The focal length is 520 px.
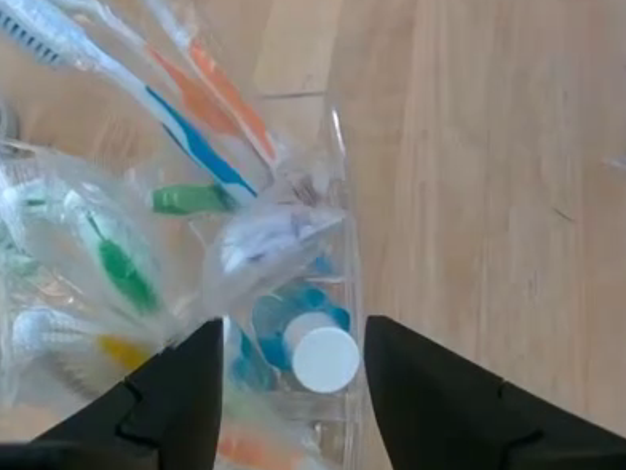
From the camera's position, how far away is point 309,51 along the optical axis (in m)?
0.329

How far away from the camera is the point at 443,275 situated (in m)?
0.267

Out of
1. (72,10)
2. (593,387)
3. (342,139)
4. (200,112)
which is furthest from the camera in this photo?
(342,139)

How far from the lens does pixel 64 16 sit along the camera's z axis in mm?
155

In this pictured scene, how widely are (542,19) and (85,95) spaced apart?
0.286 meters

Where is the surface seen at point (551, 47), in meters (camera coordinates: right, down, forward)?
(0.135, -0.107, 0.317)

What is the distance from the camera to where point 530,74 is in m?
0.311

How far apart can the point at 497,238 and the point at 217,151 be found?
150 mm

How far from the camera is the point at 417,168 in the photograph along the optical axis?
291 mm

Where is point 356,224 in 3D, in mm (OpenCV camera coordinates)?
(22, -5, 280)

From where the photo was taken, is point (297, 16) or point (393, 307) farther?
point (297, 16)

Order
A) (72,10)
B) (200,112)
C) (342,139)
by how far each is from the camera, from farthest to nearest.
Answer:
(342,139), (200,112), (72,10)

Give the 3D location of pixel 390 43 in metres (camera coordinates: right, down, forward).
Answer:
(0.046, -0.117, 0.326)

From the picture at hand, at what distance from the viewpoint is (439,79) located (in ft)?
1.029

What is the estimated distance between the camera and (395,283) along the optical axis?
0.874 feet

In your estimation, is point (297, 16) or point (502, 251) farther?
point (297, 16)

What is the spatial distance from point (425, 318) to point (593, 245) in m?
0.089

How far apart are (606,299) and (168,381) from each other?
242 millimetres

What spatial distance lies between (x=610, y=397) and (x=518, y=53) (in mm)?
191

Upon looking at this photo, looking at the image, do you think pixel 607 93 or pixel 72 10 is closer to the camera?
pixel 72 10

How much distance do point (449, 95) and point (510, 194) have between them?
0.226 ft

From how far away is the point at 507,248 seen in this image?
0.888 feet

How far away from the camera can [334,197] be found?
286 mm
